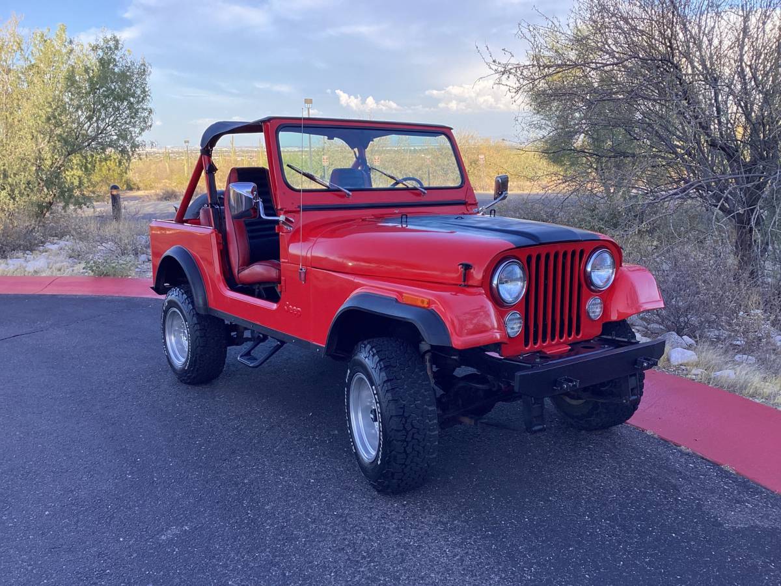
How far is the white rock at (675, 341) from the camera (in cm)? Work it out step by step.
Edge pixels: (660, 335), (687, 347)
Real size ~ 26.1 cm
Size in the image = sqrt((687 - 660)**2 + (347 - 335)**2) = 30 px
Focal length ~ 630 px
Depth = focal length * real size / size in the image = 630 * 26.1 / 30 = 548.1 cm
